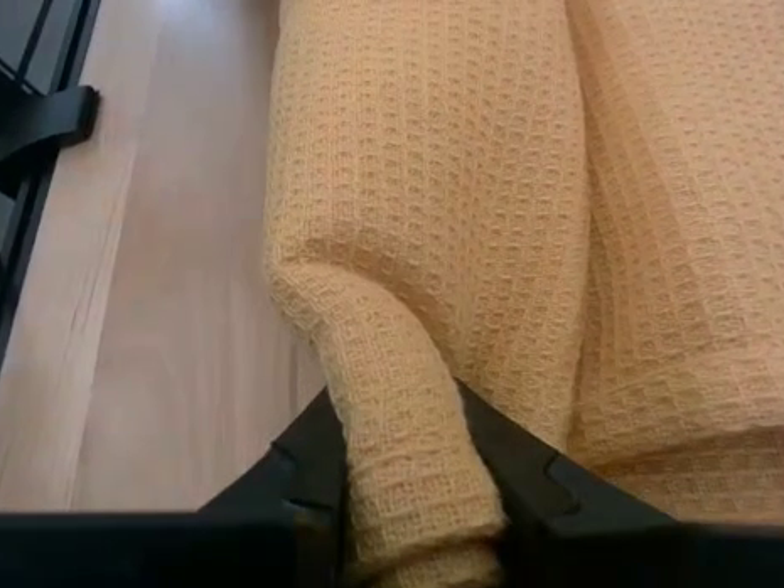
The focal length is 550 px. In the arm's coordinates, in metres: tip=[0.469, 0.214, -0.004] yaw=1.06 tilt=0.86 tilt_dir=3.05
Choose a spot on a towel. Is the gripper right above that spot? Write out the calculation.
Towel: at (415, 481)
Spot straight below the gripper: (402, 398)
Error right in the image ≈ 0.013 m
Error up in the image ≈ -0.020 m
Image right, in the arm's axes = (cos(yaw), sin(yaw)) = (cos(1.06), sin(1.06)) = (0.489, 0.872)
Image up, in the arm's axes = (-sin(yaw), cos(yaw)) = (-0.872, 0.489)
Move = error right × image right + error up × image up = 0.013 × (0.489, 0.872) + (-0.020) × (-0.872, 0.489) = (0.024, 0.002) m
Target = tip + move = (0.469, 0.214) + (0.024, 0.002) = (0.493, 0.216) m
Length of the move = √(0.024² + 0.002²) = 0.024 m
Lined up (within 0.02 m)? 0.024 ≥ 0.02, so no
